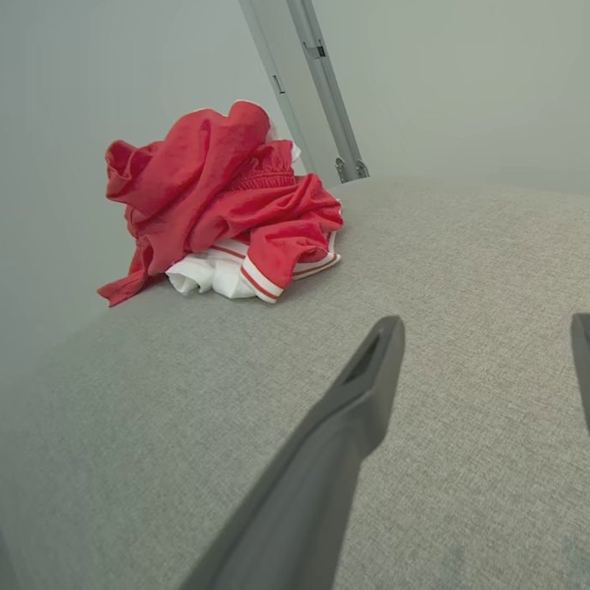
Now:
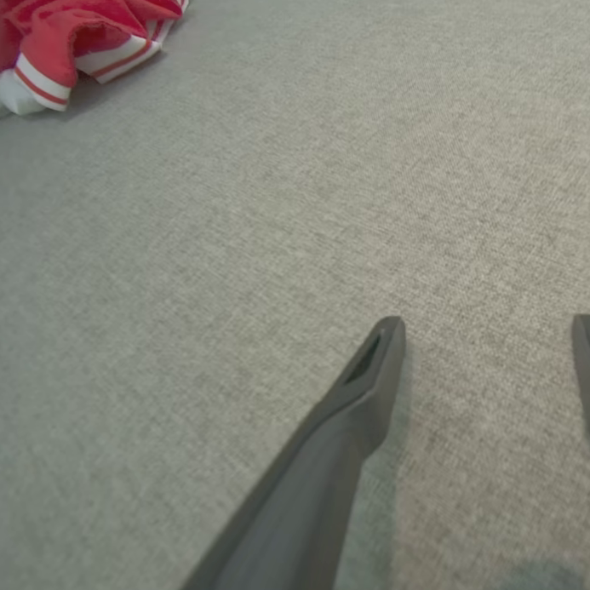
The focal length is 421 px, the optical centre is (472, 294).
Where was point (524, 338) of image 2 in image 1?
out of view
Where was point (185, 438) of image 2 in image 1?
[447, 561]
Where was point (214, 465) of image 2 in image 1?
[475, 581]
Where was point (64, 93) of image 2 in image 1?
[278, 292]
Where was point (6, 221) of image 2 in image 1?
[243, 387]
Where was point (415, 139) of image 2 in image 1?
[558, 352]
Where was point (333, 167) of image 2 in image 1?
[504, 369]
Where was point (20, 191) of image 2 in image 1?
[249, 363]
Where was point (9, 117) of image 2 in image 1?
[214, 296]
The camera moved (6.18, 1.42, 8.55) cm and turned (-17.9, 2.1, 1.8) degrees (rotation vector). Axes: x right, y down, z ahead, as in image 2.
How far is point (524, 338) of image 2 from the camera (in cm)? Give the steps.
In image 1: out of view, so can't triangulate
Estimated depth: about 10.5 cm
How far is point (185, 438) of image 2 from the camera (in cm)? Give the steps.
In image 1: (447, 561)
Lens distortion: small
Without the rotation = (447, 561) rotated by (17.9, -2.1, -1.8) degrees = (441, 404)
Disparity in x = 441 - 185 = 256 px
Pixels from centre = 441 - 472 = -31 px
Depth = (focal length * move right - pixels from centre * move ahead) / disparity = (421 * 6.18 - (-31) * 8.55) / 256 = (2601.78 - (-265.05)) / 256 = 2866.83 / 256 = 11.2 cm
